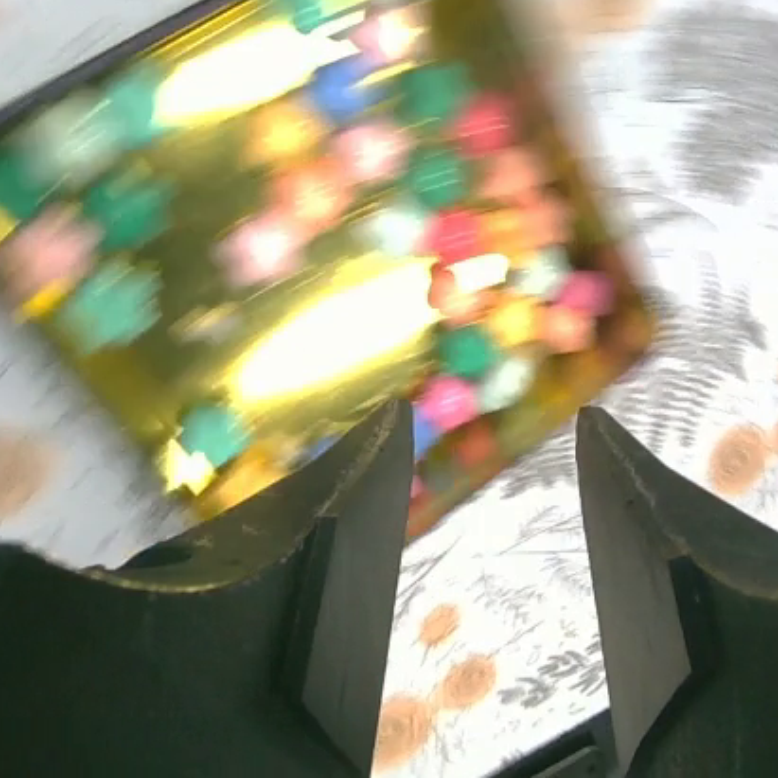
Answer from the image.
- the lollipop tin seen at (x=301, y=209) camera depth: 0.249 metres
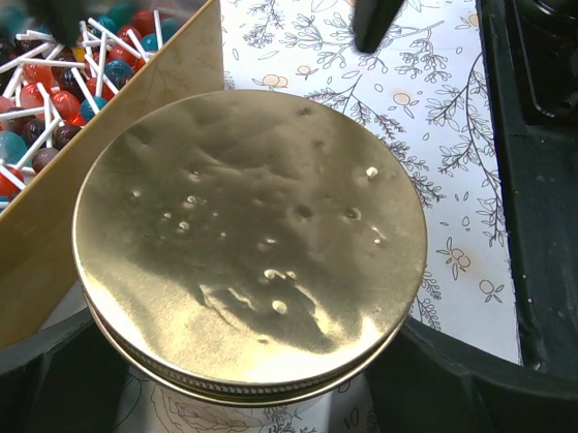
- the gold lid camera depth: 0.090 metres
